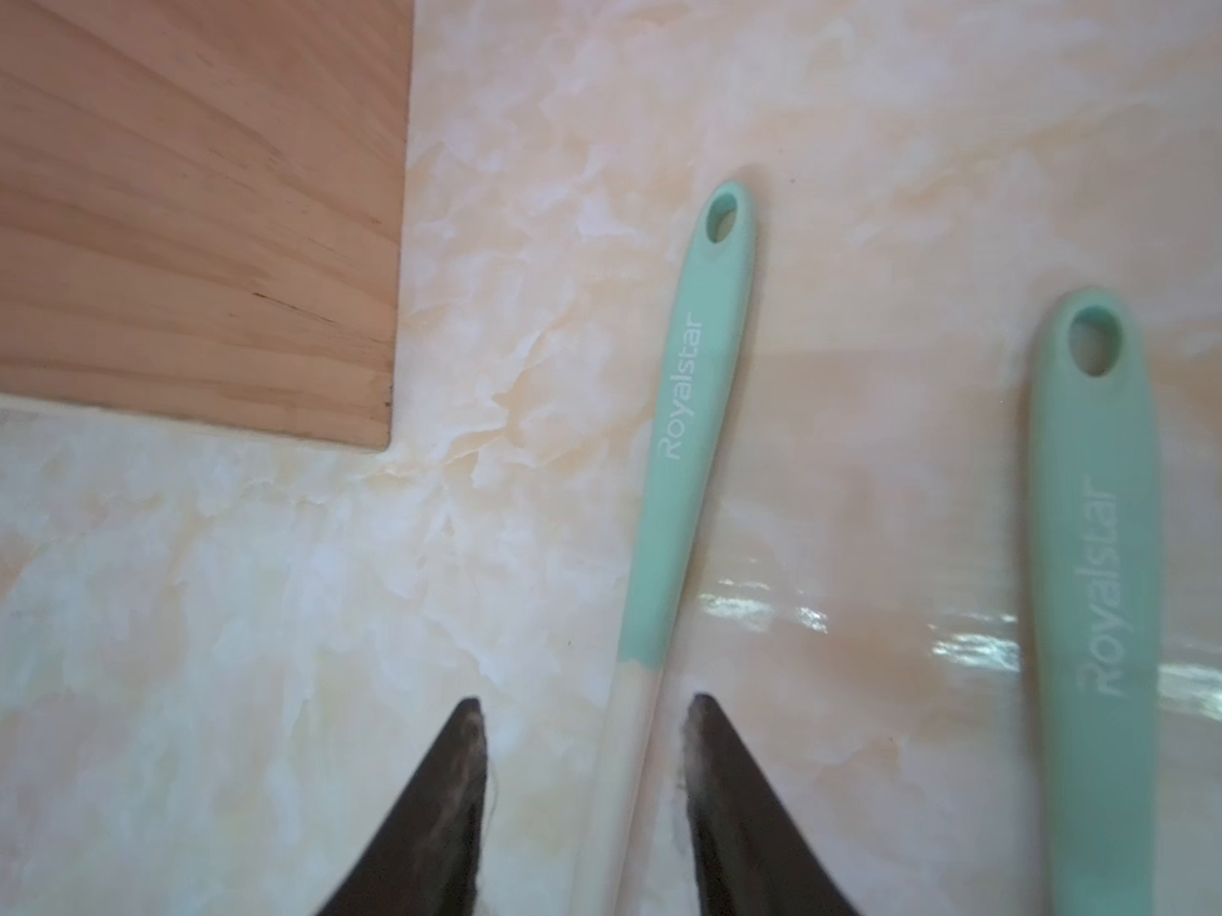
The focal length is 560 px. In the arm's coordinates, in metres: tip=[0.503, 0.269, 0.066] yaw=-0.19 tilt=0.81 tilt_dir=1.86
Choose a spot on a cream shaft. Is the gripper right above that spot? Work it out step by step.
Cream shaft: at (619, 780)
Where the gripper would land: (663, 678)
Error right in the image: about -0.013 m
Error up in the image: about -0.024 m
Image right, in the arm's axes = (cos(yaw), sin(yaw)) = (cos(-0.19), sin(-0.19)) = (0.982, -0.189)
Image up, in the arm's axes = (-sin(yaw), cos(yaw)) = (0.189, 0.982)
Move = error right * image right + error up * image up = -0.013 * (0.982, -0.189) + (-0.024) * (0.189, 0.982) = (-0.017, -0.021) m
New position = tip + move = (0.503, 0.269) + (-0.017, -0.021) = (0.486, 0.248) m
Length of the move = sqrt((-0.017)^2 + (-0.021)^2) = 0.027 m
Lined up (within 0.02 m)? 0.027 >= 0.02, so no
